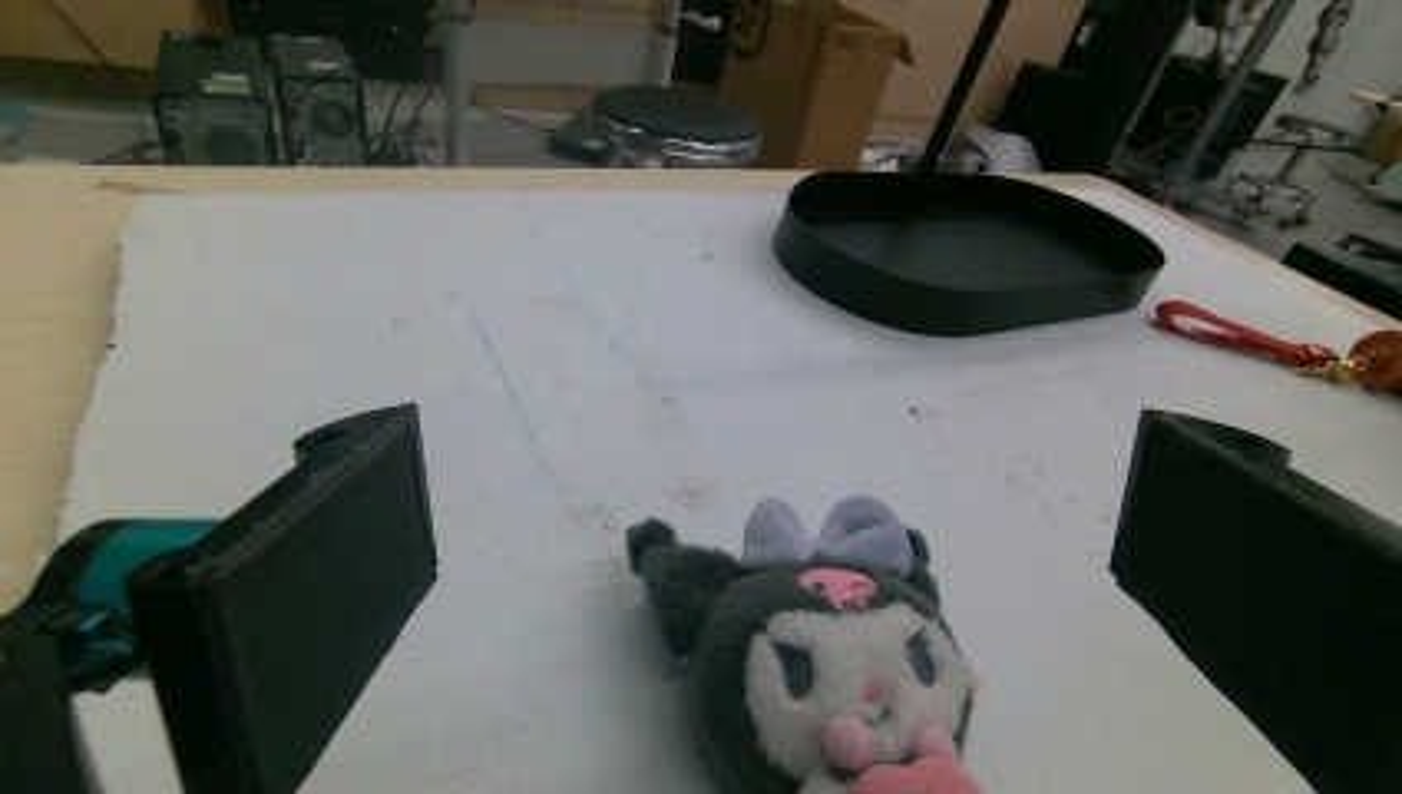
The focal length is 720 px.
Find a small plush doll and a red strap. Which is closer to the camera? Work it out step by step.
Small plush doll: pixel (805, 623), depth: about 16.2 cm
Red strap: pixel (1208, 329), depth: about 47.6 cm
Compare the depths: 16.2 < 47.6
Closer to the camera: small plush doll
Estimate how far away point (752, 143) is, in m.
1.248
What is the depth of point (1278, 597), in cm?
6.9
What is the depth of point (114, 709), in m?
0.167
